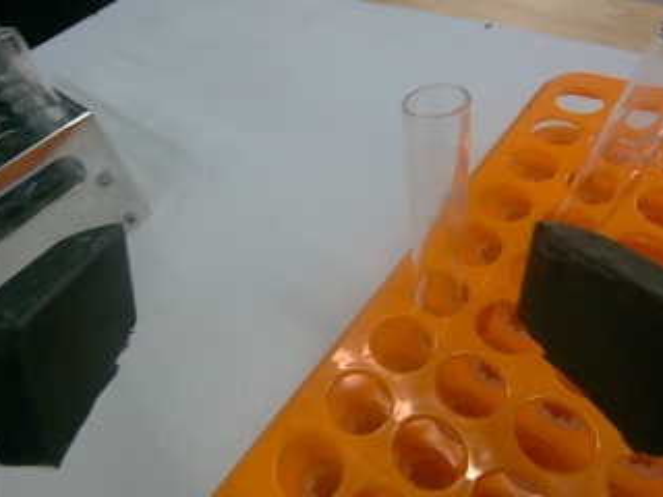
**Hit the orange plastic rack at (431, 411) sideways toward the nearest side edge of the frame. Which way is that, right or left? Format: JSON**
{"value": "right"}

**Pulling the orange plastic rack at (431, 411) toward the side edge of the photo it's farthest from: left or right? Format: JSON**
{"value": "left"}

